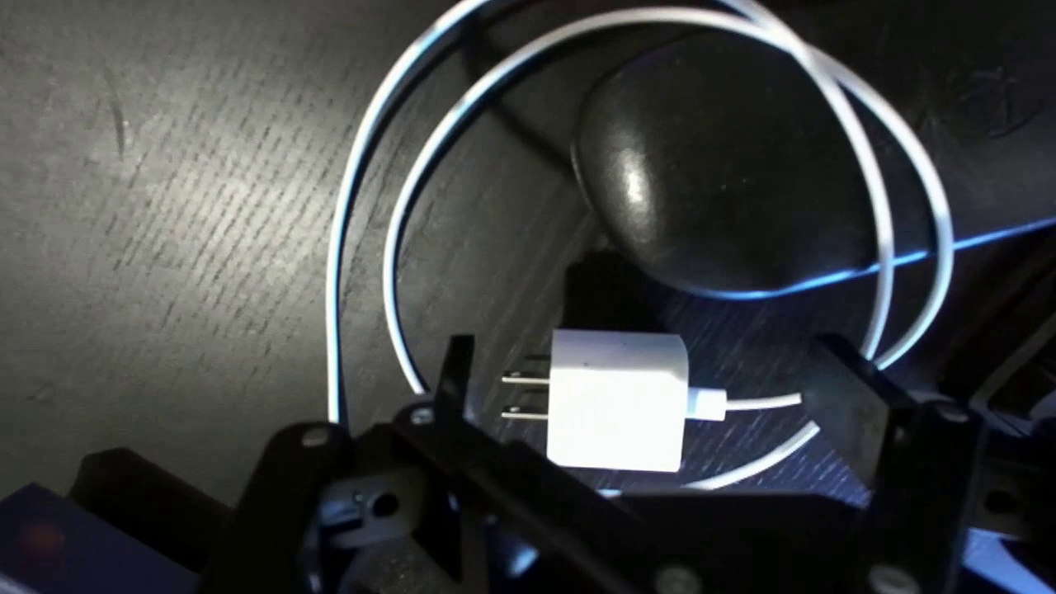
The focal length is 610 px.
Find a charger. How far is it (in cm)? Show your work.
Position in the image: (624, 401)
Edge pixels: (647, 470), (653, 334)
Span in the image = √((653 - 647)² + (470 - 334)²) = 136 px
Actual span ≈ 4.2 cm
Distance from the camera = focal length × actual span / span in the image = 610 × 4.2 / 136 = 18.8 cm
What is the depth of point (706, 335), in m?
0.20
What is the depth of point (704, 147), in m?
0.15
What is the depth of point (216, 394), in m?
0.22
